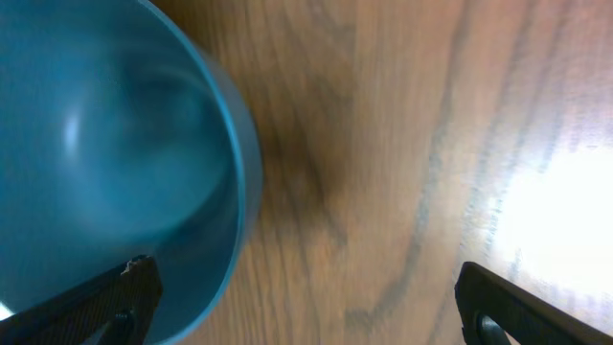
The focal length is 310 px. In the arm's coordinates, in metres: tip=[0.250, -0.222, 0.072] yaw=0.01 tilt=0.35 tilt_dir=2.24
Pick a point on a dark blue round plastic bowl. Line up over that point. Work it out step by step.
Dark blue round plastic bowl: at (130, 175)
Going straight down, the gripper lands at: (336, 212)
Error right in the picture ≈ -0.133 m
Error up in the picture ≈ 0.015 m
Picture right, in the arm's axes = (cos(yaw), sin(yaw)) = (cos(0.01), sin(0.01)) = (1.000, 0.010)
Picture up, in the arm's axes = (-sin(yaw), cos(yaw)) = (-0.010, 1.000)
Move = error right × picture right + error up × picture up = -0.133 × (1.000, 0.010) + 0.015 × (-0.010, 1.000) = (-0.133, 0.014) m
Goal = tip + move = (0.250, -0.222) + (-0.133, 0.014) = (0.117, -0.208) m
Length of the move = √((-0.133)² + 0.014²) = 0.134 m
Lined up before moving (within 0.02 m)? 0.134 ≥ 0.02, so no
